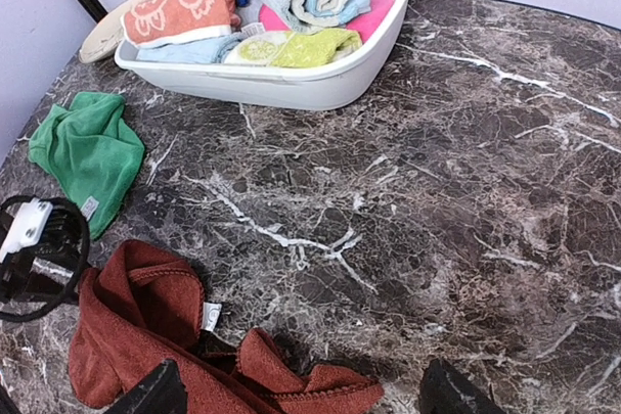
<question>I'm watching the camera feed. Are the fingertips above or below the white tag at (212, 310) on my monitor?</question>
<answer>The fingertips appear below the white tag at (212, 310) in the image.</answer>
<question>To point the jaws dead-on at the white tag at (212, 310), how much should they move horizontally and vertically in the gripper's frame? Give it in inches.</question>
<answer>To line the gripper up with the white tag at (212, 310) in its own frame, it should move 3.0 inches to the left and 4.6 inches down.</answer>
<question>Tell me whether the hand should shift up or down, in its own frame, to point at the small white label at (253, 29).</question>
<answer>In the gripper frame, the vertical direction toward the small white label at (253, 29) is up.</answer>
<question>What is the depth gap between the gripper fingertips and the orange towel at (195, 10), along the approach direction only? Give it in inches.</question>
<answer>Something like 12.6 inches.</answer>
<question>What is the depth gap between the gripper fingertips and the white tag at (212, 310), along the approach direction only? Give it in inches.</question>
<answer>Something like 6.1 inches.</answer>
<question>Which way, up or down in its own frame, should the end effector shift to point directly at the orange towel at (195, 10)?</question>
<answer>To aim directly at the orange towel at (195, 10), the end effector must shift, in its own frame, up.</answer>
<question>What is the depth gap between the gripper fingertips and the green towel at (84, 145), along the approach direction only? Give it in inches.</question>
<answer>Something like 13.0 inches.</answer>
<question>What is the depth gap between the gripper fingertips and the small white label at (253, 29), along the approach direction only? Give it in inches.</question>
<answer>Something like 14.0 inches.</answer>
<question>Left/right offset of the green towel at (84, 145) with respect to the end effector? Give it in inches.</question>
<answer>Something like 11.4 inches to the left.</answer>
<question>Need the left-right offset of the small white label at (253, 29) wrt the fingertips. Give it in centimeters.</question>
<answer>For the small white label at (253, 29): 5.7 centimeters to the left.</answer>
